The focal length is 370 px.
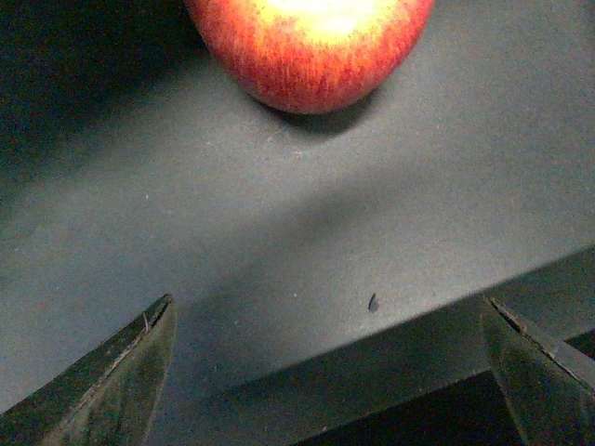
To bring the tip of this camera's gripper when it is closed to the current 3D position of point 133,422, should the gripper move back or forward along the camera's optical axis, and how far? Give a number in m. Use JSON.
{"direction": "back", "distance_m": 0.022}

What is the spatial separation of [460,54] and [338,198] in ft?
0.252

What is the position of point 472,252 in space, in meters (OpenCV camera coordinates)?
(0.075, 0.011, 0.159)

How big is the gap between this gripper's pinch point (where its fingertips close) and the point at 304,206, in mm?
64

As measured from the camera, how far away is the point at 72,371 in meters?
0.070

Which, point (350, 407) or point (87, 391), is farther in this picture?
point (350, 407)

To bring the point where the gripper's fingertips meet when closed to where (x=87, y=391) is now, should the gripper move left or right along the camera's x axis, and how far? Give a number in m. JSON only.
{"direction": "left", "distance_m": 0.045}

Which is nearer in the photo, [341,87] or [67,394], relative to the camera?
[67,394]

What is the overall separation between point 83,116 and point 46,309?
0.085 meters

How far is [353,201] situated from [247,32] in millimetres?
81

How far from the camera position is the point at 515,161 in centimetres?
15.5

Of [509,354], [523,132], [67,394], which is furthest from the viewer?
[523,132]

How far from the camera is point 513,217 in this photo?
15.7cm

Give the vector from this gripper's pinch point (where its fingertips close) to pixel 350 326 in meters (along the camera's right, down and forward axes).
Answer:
(0.015, 0.020, 0.060)

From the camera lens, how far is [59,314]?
0.159m

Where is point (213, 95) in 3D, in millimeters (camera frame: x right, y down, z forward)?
(-35, -55, 153)

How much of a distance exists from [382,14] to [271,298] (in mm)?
112

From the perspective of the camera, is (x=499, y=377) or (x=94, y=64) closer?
(x=499, y=377)

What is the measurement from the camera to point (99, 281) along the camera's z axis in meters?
0.159

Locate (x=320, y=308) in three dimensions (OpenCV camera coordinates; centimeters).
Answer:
(1.0, 3.5, 15.9)

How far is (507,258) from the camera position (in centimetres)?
15.9

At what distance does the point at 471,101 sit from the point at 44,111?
0.590 feet

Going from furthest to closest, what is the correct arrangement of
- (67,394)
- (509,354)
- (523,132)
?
(523,132) > (509,354) > (67,394)

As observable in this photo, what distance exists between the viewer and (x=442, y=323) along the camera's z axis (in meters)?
0.161

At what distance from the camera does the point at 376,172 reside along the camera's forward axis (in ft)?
0.509

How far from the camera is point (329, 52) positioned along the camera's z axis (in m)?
0.096

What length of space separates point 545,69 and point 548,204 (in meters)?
0.056
